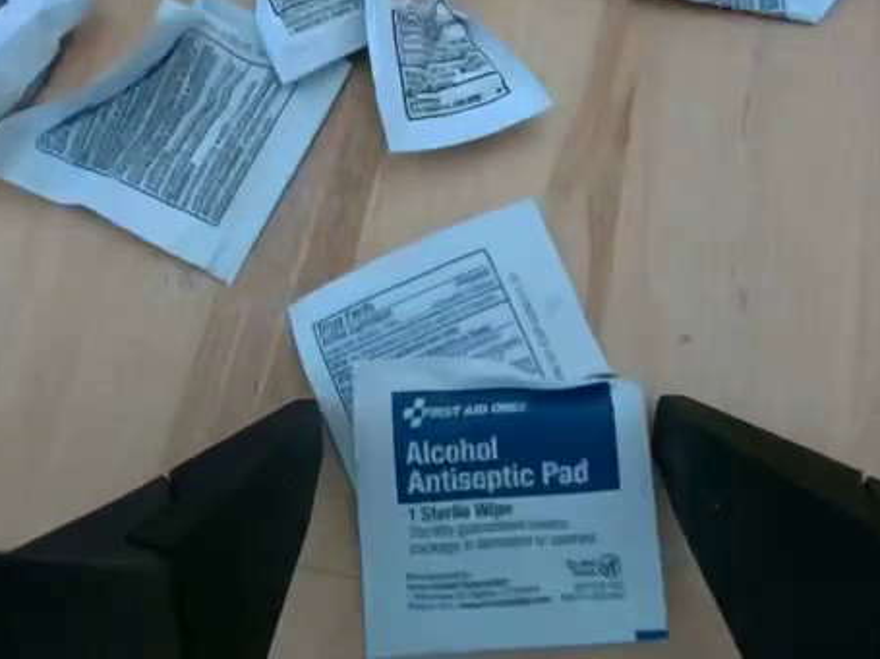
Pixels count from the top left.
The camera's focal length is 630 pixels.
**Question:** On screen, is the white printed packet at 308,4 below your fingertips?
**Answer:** No.

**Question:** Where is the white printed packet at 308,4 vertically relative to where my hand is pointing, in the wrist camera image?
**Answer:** Up: 2.7 inches.

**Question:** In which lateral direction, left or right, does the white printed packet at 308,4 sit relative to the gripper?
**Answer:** Left.

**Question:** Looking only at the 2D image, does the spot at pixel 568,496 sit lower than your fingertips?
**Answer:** Yes.

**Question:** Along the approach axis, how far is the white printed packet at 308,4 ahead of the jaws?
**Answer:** About 1.7 inches.

